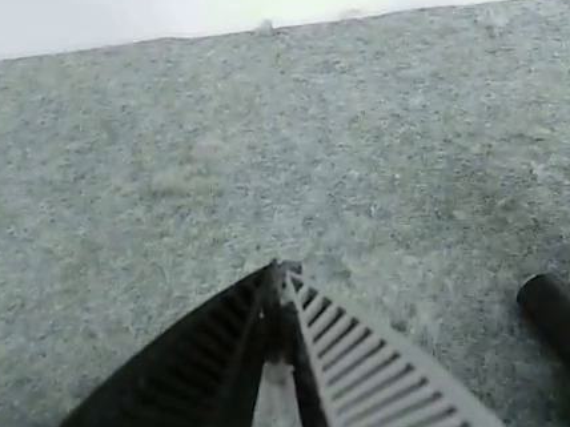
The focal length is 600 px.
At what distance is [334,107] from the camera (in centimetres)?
35.8

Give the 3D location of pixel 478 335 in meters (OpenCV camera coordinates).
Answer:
(0.075, 0.047, 0.231)

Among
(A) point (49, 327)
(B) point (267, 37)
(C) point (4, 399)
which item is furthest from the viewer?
(B) point (267, 37)

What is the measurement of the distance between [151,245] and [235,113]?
0.111 metres

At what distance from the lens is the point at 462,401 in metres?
0.091

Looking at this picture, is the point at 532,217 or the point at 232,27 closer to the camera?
the point at 532,217

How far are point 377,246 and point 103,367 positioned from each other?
0.126 m

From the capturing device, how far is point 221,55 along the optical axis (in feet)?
1.388

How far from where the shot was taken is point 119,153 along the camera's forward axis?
353 mm

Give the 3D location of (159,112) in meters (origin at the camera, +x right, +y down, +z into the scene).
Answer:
(-0.079, -0.064, 0.379)

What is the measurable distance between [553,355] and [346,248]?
95mm

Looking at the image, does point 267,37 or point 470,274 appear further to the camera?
point 267,37

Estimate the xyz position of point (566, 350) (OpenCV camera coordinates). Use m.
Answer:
(0.100, 0.049, 0.212)

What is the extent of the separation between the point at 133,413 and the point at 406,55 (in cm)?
34.2

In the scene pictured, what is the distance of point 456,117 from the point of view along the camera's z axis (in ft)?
1.095

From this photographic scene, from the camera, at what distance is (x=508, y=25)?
1.310ft

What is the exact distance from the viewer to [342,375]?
0.100 meters

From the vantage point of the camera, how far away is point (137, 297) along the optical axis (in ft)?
0.886

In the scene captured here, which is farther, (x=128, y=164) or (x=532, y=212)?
(x=128, y=164)

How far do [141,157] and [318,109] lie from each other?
0.352 ft

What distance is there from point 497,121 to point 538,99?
0.033 metres

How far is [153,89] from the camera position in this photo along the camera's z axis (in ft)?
1.312

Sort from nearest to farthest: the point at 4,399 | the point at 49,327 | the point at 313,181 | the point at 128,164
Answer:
the point at 4,399
the point at 49,327
the point at 313,181
the point at 128,164
